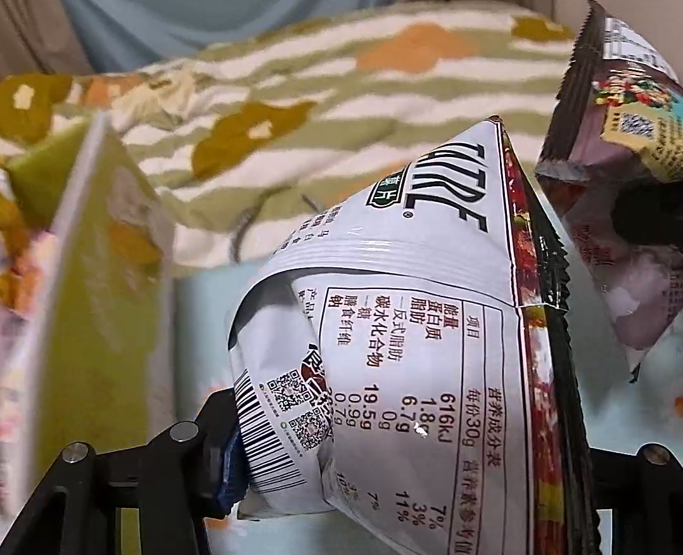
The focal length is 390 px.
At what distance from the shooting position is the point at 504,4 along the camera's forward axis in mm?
948

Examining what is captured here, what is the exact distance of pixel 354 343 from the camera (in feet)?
0.217

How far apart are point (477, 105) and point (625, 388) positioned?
0.603 metres

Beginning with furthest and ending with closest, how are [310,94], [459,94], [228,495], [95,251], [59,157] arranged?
[310,94] > [459,94] > [59,157] > [95,251] > [228,495]

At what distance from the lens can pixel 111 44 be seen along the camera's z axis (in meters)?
1.110

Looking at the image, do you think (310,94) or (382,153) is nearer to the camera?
(382,153)

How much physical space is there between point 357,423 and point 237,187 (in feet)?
1.874

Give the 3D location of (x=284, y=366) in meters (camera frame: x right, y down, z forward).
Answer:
(-0.011, 0.018, 0.077)

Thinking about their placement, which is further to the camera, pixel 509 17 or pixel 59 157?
pixel 509 17

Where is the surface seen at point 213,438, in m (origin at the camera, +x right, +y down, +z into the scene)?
(-0.029, 0.036, 0.079)

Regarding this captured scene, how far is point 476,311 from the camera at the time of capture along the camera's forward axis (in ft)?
0.208

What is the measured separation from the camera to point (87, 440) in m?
0.125

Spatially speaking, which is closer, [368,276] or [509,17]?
[368,276]

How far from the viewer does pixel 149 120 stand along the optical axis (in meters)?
0.812

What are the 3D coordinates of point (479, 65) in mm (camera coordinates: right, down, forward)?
(288, -446, 699)

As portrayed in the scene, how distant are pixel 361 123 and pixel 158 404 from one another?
0.563m

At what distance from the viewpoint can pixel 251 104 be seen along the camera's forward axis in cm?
76.6

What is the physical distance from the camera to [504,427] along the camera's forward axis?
2.17 inches

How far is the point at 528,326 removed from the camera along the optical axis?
0.203 feet

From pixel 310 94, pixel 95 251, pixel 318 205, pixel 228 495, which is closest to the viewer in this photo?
pixel 228 495

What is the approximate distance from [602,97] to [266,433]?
0.130 meters

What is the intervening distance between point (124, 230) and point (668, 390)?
0.345 m

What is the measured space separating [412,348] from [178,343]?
23.5 centimetres
